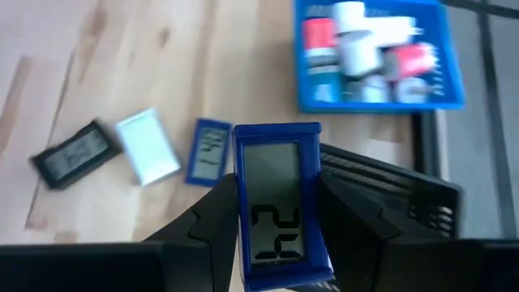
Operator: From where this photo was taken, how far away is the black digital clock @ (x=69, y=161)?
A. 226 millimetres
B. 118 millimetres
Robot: A
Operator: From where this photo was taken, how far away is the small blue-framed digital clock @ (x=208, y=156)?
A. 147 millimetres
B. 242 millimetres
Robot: B
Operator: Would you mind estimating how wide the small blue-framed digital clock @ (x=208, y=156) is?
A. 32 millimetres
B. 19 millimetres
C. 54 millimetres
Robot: A
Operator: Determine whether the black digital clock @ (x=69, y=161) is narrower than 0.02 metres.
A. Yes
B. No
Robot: B
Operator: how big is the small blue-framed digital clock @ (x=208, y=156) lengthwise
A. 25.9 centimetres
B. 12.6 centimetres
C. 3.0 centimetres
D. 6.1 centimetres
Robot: D
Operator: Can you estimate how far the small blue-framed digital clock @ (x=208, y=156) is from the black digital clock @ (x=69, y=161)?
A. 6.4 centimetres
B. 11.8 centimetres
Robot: B
